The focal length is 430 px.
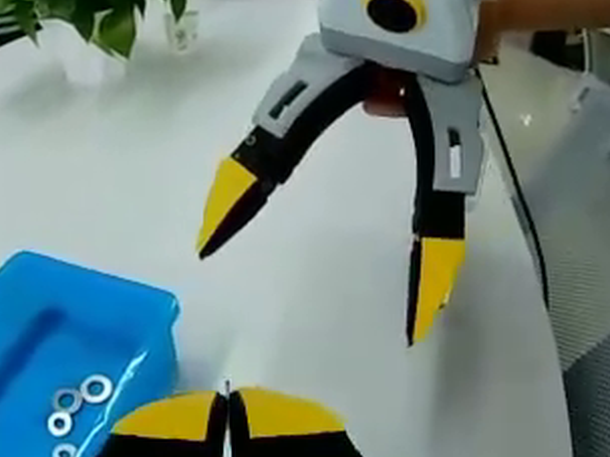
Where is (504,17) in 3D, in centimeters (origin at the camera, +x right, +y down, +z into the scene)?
(14.2, -13.7, 24.1)

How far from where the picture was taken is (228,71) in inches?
27.15

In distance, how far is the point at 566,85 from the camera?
373.1 cm

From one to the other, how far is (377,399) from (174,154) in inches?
13.26

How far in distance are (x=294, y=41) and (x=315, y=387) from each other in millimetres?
816

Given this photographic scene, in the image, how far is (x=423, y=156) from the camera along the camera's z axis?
202 millimetres

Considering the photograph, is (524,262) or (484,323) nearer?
(484,323)

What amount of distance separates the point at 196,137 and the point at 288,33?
596 mm

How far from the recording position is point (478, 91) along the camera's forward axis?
0.199 metres

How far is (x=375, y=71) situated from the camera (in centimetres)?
21.5

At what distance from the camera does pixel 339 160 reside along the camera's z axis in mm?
460

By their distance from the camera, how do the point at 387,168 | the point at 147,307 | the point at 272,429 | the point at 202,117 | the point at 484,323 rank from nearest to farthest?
the point at 272,429, the point at 147,307, the point at 484,323, the point at 387,168, the point at 202,117

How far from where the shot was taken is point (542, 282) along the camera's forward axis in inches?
13.87

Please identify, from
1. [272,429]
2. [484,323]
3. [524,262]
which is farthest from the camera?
[524,262]

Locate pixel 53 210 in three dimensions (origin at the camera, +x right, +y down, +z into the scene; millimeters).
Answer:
(-235, -15, 350)

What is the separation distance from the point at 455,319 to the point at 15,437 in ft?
0.974

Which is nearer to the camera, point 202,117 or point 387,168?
point 387,168

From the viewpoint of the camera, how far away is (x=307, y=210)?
0.384m

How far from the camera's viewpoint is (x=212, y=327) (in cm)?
27.2

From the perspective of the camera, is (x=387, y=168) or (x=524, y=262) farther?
(x=387, y=168)

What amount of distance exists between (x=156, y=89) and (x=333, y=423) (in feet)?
2.043

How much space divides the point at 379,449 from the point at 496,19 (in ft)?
0.888

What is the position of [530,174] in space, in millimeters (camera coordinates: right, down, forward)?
(250, -54, 417)
